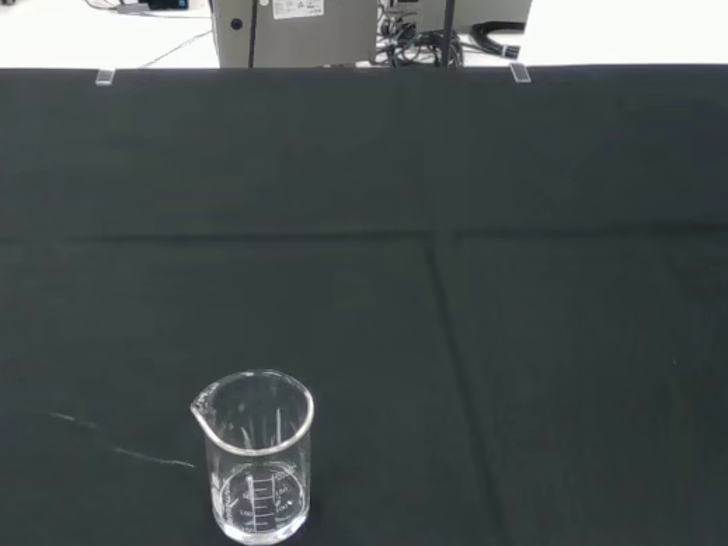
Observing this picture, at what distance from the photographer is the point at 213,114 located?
0.946 meters

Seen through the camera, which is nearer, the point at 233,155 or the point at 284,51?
the point at 233,155

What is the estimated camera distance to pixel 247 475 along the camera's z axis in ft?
1.647

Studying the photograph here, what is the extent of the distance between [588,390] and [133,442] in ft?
1.115

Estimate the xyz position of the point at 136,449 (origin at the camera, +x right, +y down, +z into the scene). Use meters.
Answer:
(-0.159, 0.124, 0.593)

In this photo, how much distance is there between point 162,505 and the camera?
0.560 m

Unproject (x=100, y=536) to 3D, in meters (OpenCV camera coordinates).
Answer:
(-0.167, 0.168, 0.540)

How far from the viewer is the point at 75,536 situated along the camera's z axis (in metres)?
0.540

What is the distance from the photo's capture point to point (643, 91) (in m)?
1.031

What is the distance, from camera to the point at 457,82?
1030 mm

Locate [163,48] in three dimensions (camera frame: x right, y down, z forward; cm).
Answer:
(-57.7, -64.6, 247.0)

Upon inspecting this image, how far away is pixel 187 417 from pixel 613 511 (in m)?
0.302

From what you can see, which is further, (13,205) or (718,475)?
(13,205)

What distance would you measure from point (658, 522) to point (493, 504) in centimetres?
10.8

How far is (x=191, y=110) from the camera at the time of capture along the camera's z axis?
95.1 centimetres

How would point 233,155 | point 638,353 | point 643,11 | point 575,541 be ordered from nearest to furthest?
point 575,541
point 638,353
point 233,155
point 643,11

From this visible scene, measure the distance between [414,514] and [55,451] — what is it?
25.1 centimetres

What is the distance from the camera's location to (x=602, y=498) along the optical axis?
1.921 feet

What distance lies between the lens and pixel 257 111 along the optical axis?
956mm

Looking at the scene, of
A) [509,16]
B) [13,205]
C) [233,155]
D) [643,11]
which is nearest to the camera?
[13,205]

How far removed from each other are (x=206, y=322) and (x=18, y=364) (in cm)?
14.5

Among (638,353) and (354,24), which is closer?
(638,353)

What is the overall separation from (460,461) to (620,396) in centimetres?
14.4
